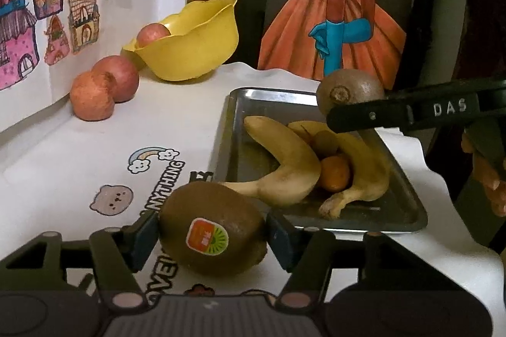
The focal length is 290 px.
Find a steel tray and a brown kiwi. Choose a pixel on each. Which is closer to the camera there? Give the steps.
Steel tray: pixel (242, 159), depth ≈ 29.0 cm
Brown kiwi: pixel (225, 243), depth ≈ 13.0 cm
Comparison: 13.0 < 29.0
Closer: brown kiwi
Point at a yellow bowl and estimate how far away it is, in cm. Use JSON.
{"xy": [204, 37], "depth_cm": 41.0}
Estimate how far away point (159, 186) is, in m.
0.24
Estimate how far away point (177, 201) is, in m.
0.14
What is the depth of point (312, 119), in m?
0.40
